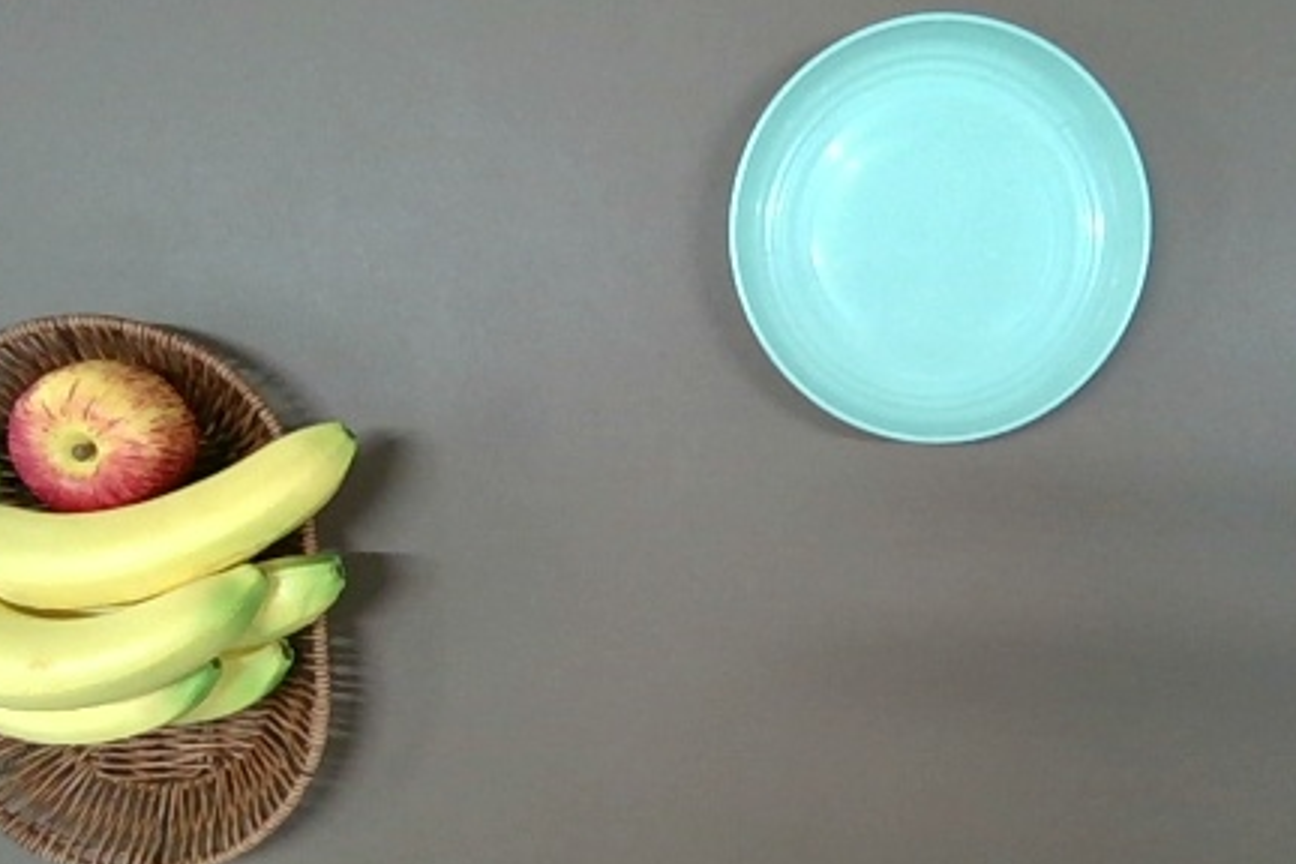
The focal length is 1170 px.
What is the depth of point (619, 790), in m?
0.607
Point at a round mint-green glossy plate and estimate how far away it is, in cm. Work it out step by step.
Position in the image: (940, 202)
Opposite edges: (789, 378), (1090, 77)
Size in pixels = √((1090 − 789)² + (378 − 77)²) = 426 px
Actual size ≈ 19.8 cm
Distance = focal length × actual size / size in pixels = 1170 × 19.8 / 426 = 54.4 cm
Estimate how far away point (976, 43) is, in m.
0.541
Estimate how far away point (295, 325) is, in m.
0.572
